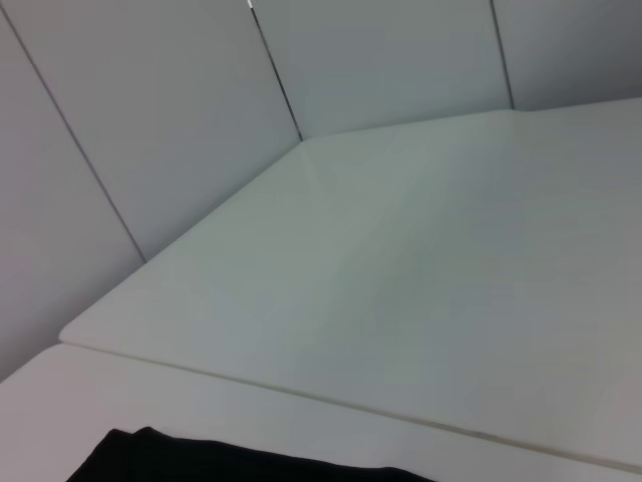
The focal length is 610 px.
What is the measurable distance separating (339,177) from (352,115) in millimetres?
189

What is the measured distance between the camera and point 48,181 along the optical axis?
81.0 centimetres

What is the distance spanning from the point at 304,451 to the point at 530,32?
65.3cm

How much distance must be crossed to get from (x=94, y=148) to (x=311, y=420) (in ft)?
1.83

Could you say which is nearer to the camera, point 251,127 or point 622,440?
point 622,440

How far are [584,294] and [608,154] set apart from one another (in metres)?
0.26

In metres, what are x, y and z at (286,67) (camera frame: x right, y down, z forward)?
(-0.072, -0.308, 1.075)

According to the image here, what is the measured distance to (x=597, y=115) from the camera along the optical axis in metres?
0.79

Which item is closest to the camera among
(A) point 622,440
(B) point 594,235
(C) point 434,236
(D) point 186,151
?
(A) point 622,440

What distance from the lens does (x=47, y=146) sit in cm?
80.7

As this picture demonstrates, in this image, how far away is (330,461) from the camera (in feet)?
1.43

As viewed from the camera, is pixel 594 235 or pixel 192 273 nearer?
pixel 594 235

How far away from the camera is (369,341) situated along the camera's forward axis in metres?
0.54

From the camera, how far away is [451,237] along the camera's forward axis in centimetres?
64.9

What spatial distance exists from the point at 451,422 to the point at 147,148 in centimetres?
66.5

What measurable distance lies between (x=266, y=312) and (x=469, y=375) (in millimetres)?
257

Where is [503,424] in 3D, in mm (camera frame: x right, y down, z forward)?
(118, 122, 411)

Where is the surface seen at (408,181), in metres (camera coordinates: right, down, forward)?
(0.110, -0.082, 0.818)

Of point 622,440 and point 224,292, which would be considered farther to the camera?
point 224,292

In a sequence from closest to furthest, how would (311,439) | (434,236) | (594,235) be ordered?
(311,439) → (594,235) → (434,236)

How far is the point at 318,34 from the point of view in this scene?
1.00 metres

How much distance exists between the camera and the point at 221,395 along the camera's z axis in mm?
551

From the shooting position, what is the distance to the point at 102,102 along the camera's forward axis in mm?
859
